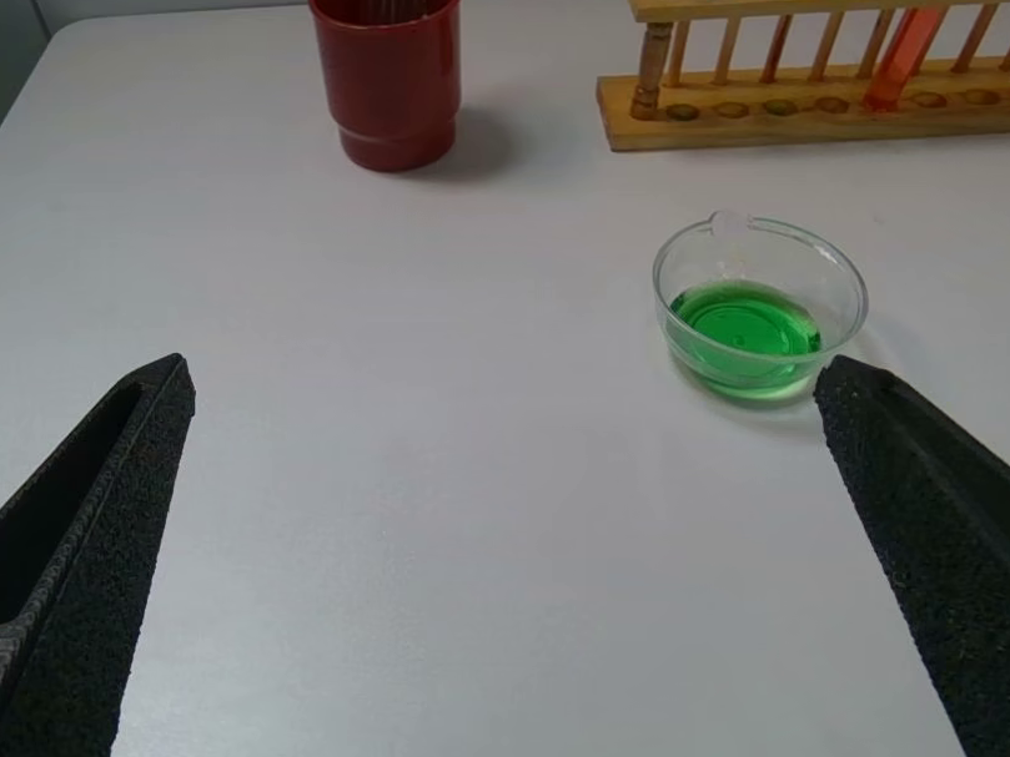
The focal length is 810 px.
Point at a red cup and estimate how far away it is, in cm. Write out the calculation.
Position in the image: (388, 64)
Endpoints: (323, 67), (459, 69)
Span in pixels = sqrt((459 - 323)^2 + (69 - 67)^2) = 136 px
Real span ≈ 7.4 cm
Depth = focal length * real span / span in pixels = 810 * 7.4 / 136 = 44.1 cm
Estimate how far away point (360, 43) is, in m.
0.409
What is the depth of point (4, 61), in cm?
65.8
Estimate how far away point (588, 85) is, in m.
0.523
